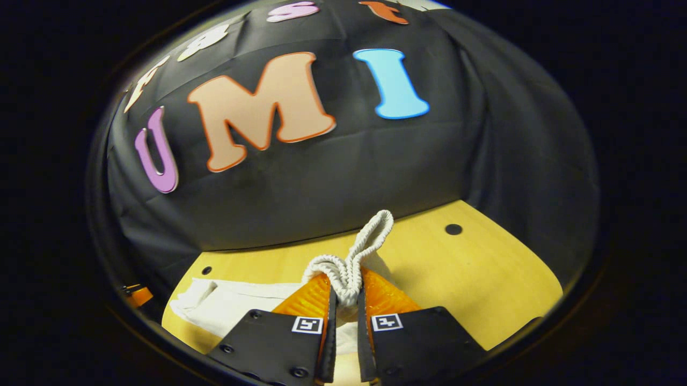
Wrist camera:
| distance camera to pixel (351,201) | 50 cm |
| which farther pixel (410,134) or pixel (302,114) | pixel (410,134) |
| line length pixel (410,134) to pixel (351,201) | 28 cm |
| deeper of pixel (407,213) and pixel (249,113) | pixel (407,213) |
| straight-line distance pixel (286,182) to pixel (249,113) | 24 cm |
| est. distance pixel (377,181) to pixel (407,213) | 17 cm |
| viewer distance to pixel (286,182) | 45 cm |
